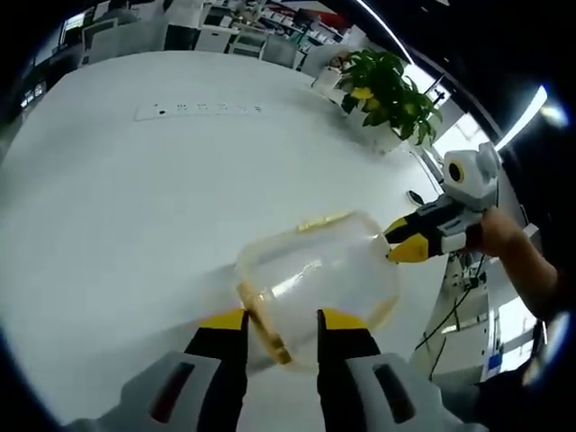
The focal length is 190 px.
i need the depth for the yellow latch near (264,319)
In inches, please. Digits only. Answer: 4.1
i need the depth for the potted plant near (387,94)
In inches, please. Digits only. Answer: 15.8
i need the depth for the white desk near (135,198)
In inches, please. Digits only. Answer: 6.7
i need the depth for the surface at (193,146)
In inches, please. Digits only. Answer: 9.6
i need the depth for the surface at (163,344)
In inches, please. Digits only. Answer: 4.7
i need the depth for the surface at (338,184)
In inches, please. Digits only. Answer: 14.1
